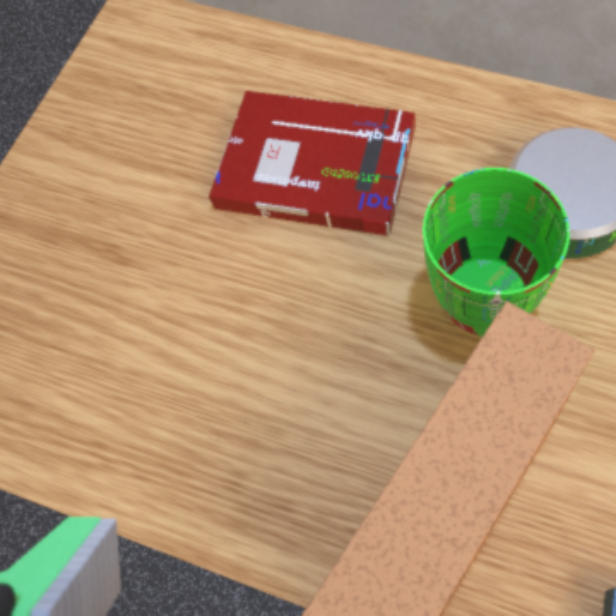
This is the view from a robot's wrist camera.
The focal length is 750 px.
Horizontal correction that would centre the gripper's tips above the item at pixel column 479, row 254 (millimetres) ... 197
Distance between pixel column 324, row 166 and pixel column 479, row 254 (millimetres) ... 124
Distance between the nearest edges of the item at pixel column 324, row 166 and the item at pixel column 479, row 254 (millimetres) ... 47
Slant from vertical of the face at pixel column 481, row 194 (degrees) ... 3
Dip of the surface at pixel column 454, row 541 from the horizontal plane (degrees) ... 0
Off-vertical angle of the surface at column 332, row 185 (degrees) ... 90
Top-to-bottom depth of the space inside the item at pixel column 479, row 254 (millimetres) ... 86
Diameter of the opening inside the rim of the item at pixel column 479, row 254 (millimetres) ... 75
